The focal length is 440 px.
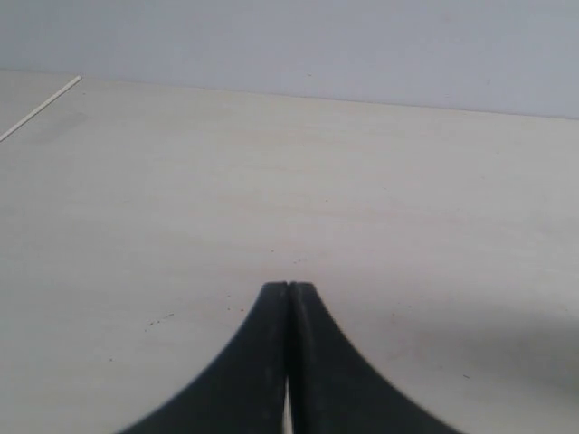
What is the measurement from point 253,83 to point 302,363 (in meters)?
0.607

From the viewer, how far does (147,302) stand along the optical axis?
335 millimetres

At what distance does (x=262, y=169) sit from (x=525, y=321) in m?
0.285

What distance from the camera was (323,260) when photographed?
38.0 cm

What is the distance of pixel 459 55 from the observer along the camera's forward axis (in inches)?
23.74

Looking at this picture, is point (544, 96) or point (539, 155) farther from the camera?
point (544, 96)

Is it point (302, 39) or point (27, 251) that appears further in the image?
point (302, 39)

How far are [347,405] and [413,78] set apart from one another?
61.9 cm

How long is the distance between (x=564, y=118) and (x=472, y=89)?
5.55 inches

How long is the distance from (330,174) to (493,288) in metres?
0.202

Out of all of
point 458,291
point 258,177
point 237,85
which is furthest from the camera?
point 237,85

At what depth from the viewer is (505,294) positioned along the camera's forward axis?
36.1cm

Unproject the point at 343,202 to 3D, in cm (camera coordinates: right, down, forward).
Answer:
(5.6, 0.5, 45.0)

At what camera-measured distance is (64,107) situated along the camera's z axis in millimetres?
587

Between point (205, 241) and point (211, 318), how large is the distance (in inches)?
3.29

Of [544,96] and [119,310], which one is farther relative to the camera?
[544,96]

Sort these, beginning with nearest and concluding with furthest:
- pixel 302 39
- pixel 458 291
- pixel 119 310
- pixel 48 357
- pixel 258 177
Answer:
pixel 48 357
pixel 119 310
pixel 458 291
pixel 258 177
pixel 302 39

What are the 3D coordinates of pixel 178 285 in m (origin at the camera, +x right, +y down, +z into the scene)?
(-0.086, 0.069, 0.349)

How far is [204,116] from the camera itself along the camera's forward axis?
590 millimetres

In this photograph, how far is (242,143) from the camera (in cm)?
53.8

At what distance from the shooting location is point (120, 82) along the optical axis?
66.2 cm

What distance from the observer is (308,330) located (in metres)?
0.090

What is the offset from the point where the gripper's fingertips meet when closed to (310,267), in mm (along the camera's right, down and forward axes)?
(17, 27, 254)

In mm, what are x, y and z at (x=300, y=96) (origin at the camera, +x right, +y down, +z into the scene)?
(19, -148, 658)

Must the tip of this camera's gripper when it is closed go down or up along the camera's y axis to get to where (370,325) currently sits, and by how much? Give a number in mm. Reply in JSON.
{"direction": "down", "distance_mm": 63}

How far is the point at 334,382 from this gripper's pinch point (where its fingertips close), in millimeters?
48

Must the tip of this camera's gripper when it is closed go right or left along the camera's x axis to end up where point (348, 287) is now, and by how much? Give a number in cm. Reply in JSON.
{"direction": "right", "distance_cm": 4.7}
